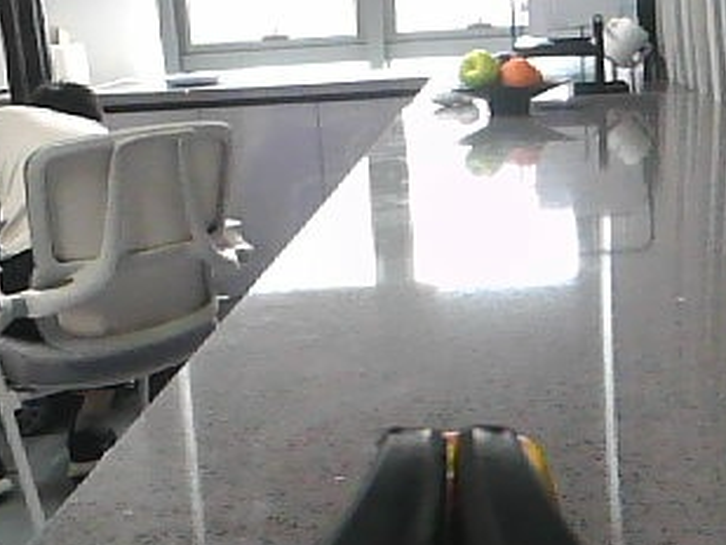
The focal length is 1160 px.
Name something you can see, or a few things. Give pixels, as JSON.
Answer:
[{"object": "black wire rack", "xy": [586, 88]}]

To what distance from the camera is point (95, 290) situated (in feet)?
7.203

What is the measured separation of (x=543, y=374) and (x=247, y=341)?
234mm

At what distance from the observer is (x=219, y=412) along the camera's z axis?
679 mm

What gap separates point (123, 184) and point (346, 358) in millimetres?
1457

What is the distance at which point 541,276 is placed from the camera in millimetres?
946

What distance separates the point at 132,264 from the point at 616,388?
1.676 m

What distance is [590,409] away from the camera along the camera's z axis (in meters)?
0.623

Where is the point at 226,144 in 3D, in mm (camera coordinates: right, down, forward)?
(-268, -254, 2303)

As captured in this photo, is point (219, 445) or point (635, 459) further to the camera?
point (219, 445)

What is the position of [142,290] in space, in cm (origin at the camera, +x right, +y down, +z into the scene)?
(-42.3, 3.3, 227.6)

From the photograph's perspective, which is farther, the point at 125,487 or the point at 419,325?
the point at 419,325

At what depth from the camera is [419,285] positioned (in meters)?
0.947

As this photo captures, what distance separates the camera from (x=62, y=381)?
7.626 feet

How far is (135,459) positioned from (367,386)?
0.487ft

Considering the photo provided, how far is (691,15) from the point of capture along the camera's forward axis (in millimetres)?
2494

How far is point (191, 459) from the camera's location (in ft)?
2.005

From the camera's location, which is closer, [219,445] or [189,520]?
[189,520]
